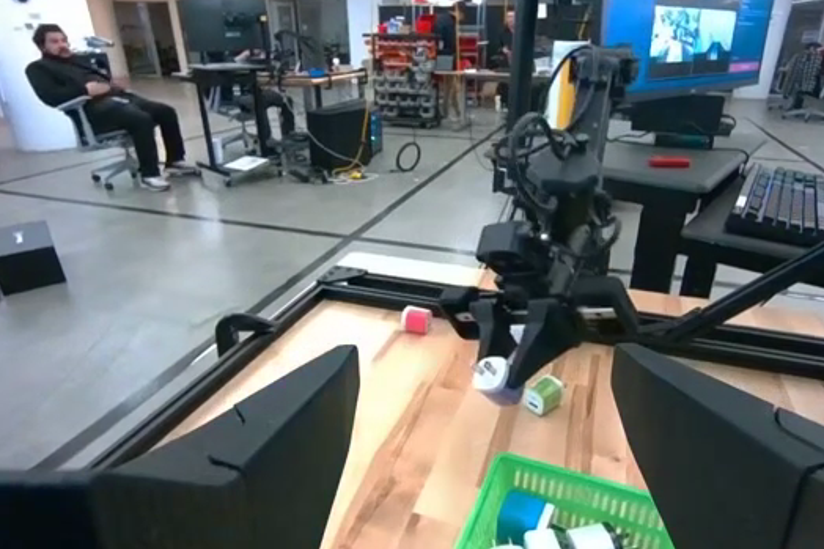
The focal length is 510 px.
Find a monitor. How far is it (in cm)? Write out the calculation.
Location: (222, 18)
Edge pixels: (181, 21), (266, 21)
Apparent size = 266 - 181 = 85 px
True size ≈ 61.8 cm
Depth = focal length * true size / apparent size = 510 * 61.8 / 85 = 370.8 cm
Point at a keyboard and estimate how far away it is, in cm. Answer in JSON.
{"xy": [780, 213], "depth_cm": 86.4}
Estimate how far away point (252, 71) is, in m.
4.055
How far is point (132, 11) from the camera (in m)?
5.367
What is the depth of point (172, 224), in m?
3.639
